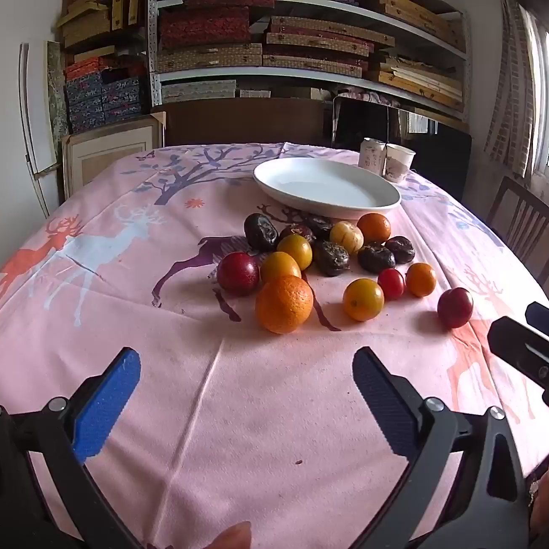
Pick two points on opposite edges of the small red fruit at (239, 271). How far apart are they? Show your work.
Real span ≈ 3.7 cm
Endpoints: (229, 292), (248, 254)
Span in the image = √((248 − 229)² + (292 − 254)²) = 42 px
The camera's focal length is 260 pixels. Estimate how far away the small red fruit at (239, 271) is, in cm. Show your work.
Distance from the camera = focal length × real span ÷ span in the image = 260 × 3.7 ÷ 42 = 22.9 cm
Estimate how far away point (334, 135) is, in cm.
111.6
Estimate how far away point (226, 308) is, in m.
0.229
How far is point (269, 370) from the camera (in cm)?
17.7
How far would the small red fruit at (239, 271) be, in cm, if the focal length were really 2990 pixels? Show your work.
Distance from the camera = focal length × real span ÷ span in the image = 2990 × 3.7 ÷ 42 = 263.4 cm
